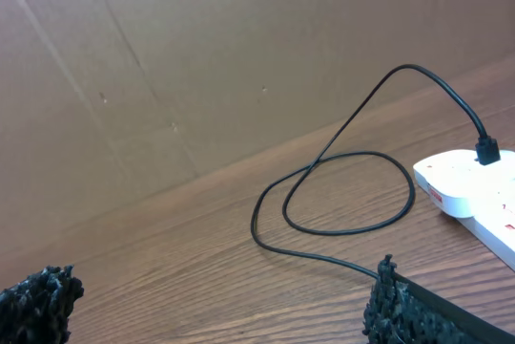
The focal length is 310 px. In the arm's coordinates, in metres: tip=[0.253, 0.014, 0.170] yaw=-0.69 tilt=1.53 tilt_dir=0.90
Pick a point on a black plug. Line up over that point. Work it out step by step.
Black plug: pixel (488, 151)
Where the gripper would land: below the image
Gap right in the image ~ 0.186 m
Gap up in the image ~ 0.167 m
Image right, in the arm's axes = (cos(yaw), sin(yaw)) = (cos(-0.69), sin(-0.69)) = (0.771, -0.637)
Image up, in the arm's axes = (-sin(yaw), cos(yaw)) = (0.637, 0.771)
Move = gap right * image right + gap up * image up = 0.186 * (0.771, -0.637) + 0.167 * (0.637, 0.771) = (0.250, 0.010) m
Goal = tip + move = (0.253, 0.014) + (0.250, 0.010) = (0.503, 0.024) m
Length of the move = sqrt(0.250**2 + 0.010**2) = 0.250 m
Lined up to begin with (within 0.02 m)? 0.250 >= 0.02, so no
